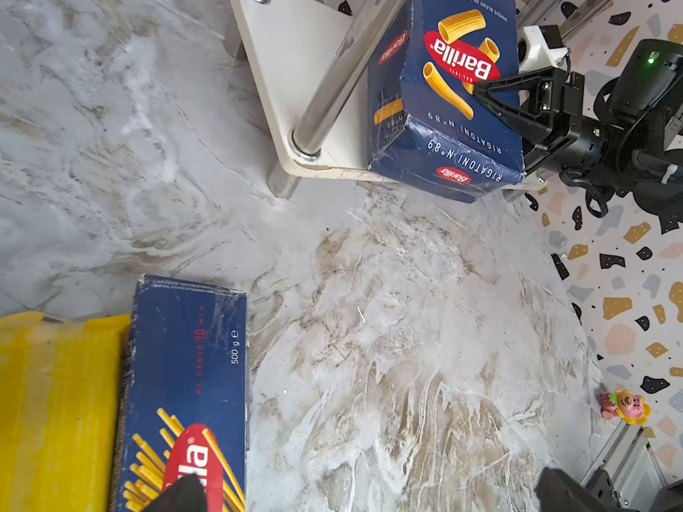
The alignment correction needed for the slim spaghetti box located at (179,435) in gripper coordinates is 11.9 cm to the left and 7.2 cm down.
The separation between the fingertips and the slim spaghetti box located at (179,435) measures 16.3 cm.
